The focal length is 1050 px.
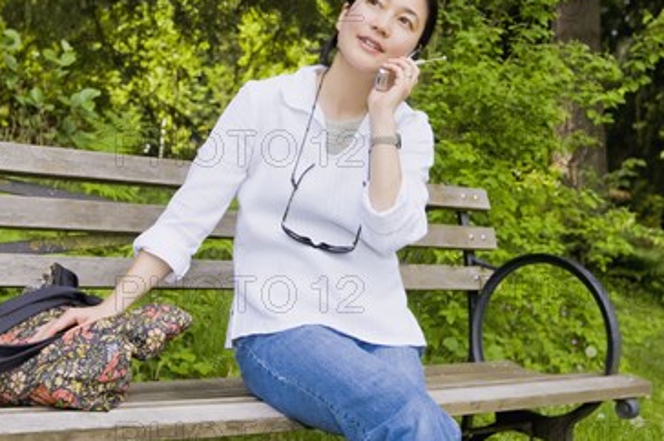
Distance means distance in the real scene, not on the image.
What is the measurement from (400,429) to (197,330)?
74.0 inches

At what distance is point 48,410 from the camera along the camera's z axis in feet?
6.87

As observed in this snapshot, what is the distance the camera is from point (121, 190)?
474 cm

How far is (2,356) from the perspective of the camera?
212cm

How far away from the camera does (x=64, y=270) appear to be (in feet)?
8.18

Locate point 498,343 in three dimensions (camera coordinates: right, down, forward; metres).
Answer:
(0.66, 0.49, 4.21)

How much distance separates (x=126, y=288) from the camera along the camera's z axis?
2.44 meters

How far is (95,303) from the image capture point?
2424mm

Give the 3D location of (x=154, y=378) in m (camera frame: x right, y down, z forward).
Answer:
(-0.62, 0.55, 3.66)

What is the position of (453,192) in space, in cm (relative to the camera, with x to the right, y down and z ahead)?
(42, -10, 370)

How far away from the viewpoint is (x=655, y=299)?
10075mm

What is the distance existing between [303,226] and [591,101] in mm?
2135

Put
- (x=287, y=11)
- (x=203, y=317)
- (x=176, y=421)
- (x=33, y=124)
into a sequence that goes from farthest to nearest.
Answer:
(x=287, y=11) → (x=33, y=124) → (x=203, y=317) → (x=176, y=421)

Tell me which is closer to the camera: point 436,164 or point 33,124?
point 436,164

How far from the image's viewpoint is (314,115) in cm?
276

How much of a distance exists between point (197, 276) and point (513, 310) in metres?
1.72

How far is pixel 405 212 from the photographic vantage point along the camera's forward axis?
2538mm

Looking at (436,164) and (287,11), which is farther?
(287,11)

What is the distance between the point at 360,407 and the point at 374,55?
0.97 m

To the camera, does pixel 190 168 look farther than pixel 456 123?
No

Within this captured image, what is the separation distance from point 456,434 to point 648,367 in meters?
4.68

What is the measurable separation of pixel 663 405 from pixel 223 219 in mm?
3011

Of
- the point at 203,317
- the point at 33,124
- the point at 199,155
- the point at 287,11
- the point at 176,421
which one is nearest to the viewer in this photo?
the point at 176,421
